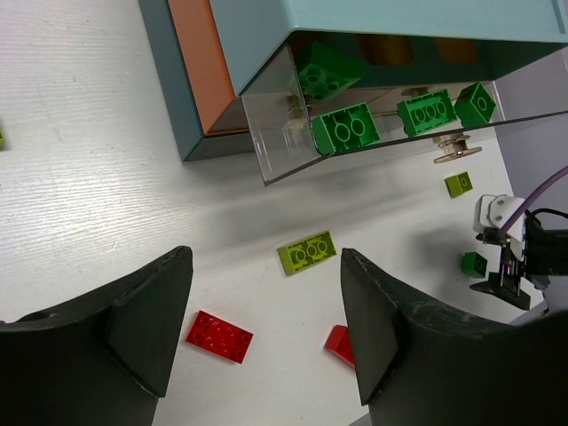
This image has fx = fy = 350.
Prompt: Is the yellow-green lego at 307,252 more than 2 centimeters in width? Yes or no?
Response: Yes

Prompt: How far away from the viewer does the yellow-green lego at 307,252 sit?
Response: About 15.9 inches from the camera.

